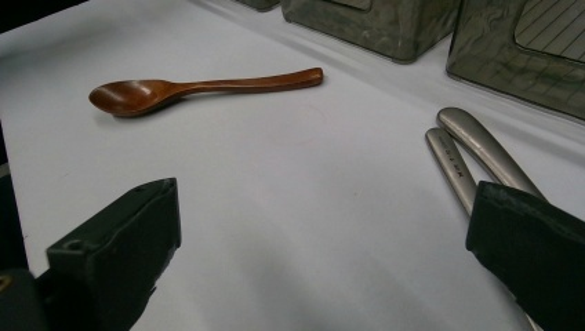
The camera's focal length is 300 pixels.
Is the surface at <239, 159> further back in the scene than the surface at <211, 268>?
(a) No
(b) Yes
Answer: b
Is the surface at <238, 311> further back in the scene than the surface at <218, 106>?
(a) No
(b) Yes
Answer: a
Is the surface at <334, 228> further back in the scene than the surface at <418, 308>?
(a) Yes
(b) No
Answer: a
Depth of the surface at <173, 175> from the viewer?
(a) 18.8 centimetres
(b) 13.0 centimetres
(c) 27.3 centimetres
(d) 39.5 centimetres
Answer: a
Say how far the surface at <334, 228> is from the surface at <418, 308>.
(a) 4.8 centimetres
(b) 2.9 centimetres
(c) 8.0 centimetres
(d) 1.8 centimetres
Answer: a
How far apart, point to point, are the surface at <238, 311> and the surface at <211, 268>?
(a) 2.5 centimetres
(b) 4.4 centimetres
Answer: a
